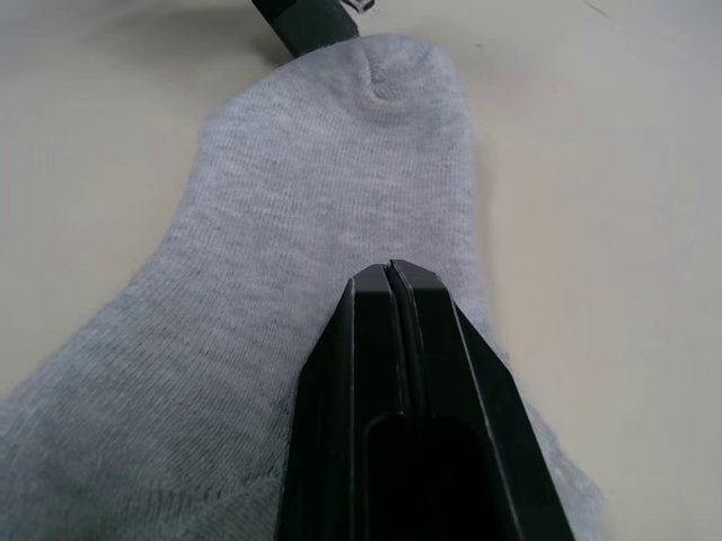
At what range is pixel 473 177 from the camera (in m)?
0.122

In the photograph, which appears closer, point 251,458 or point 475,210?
point 251,458

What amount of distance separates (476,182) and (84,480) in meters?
0.108

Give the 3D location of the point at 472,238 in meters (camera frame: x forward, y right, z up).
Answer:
(0.112, 0.028, 0.007)

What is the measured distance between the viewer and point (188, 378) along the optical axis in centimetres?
7.9

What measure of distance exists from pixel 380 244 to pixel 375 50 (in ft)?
0.233

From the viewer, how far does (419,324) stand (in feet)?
0.214

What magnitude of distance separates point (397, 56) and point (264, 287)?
90mm

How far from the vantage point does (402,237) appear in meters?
0.109

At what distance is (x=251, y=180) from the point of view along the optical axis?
11.2 cm

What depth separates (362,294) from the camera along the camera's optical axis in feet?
0.239

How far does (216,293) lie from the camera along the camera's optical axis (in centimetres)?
9.1

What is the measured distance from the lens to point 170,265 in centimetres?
9.2

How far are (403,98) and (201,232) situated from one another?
7.3cm

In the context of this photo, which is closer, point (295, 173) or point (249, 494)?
point (249, 494)

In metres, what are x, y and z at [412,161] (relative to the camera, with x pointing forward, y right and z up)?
(0.122, 0.014, 0.029)

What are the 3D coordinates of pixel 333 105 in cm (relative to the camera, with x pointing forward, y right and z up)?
(13.1, -0.8, 4.8)

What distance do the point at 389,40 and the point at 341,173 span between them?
5.7cm

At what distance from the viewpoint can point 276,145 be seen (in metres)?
0.120

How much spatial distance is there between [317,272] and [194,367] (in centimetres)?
3.4

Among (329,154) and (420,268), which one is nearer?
(420,268)
